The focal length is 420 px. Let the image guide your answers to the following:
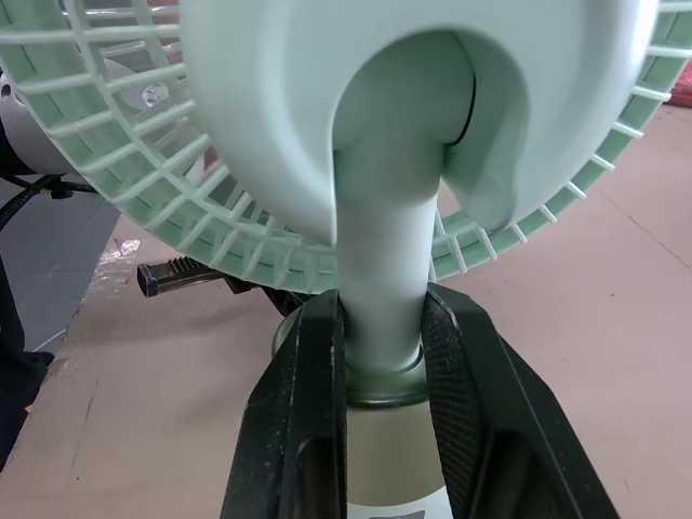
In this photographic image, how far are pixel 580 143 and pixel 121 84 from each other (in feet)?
0.263

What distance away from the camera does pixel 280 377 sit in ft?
0.220

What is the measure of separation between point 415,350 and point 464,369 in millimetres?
30

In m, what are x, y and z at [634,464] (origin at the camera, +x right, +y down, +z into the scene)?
(0.119, 0.085, 0.174)

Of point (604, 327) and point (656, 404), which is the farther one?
point (604, 327)

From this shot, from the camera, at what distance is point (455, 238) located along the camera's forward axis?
0.109 m

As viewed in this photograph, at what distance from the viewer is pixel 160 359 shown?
22.6cm

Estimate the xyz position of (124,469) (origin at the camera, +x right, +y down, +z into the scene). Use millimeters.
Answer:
(-95, 90, 181)

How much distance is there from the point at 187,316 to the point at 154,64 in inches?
7.32

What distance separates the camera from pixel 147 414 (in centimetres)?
20.1

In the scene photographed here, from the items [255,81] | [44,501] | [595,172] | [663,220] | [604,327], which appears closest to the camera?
[255,81]

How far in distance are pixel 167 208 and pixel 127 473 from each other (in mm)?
147

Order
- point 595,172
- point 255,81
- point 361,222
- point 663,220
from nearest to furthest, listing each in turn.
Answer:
point 255,81, point 361,222, point 595,172, point 663,220

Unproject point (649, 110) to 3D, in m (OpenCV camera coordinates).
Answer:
(0.071, -0.035, 0.099)

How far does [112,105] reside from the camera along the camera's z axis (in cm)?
8.1

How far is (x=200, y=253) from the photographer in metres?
0.098

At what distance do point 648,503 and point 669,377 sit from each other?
6.9 cm

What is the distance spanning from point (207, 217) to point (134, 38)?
0.121 feet

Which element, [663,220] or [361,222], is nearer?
[361,222]

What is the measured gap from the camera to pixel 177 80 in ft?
0.300

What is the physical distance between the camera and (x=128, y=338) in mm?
238

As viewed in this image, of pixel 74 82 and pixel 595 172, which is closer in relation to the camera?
pixel 74 82

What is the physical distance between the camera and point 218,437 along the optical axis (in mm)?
191
